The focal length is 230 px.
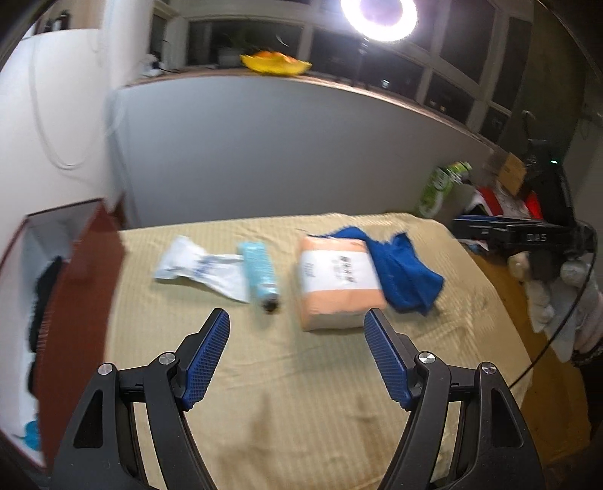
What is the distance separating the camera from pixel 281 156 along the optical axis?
0.629 metres

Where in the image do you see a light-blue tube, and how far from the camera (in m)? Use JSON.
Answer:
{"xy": [260, 275], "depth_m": 0.262}

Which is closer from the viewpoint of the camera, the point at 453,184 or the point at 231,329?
the point at 231,329

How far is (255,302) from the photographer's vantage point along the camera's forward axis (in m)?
0.255

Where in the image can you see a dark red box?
[72, 302]

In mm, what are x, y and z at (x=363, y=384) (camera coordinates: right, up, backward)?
(68, -136, -203)

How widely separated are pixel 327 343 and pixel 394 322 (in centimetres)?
8.9

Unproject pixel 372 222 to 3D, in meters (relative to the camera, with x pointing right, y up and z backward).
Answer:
(0.136, 0.053, -0.399)

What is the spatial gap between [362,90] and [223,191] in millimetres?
534

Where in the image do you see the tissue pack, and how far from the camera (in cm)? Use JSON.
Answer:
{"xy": [337, 283], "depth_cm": 23.5}

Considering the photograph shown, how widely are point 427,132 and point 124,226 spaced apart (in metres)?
1.076

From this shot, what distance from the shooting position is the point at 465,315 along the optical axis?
10.93 inches

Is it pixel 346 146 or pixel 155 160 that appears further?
pixel 346 146

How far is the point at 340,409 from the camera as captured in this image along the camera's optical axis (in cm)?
18.4

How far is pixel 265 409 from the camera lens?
0.579 ft

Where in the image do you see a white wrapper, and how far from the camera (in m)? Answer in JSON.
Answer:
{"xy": [200, 270], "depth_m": 0.257}

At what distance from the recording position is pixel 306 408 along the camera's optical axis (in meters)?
0.181

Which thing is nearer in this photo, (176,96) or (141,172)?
(176,96)

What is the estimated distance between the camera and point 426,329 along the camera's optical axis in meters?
0.257

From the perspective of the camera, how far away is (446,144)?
68.6 cm

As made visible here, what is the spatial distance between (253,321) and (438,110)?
6.127 ft

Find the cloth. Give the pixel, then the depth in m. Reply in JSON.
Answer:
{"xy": [403, 271], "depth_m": 0.269}
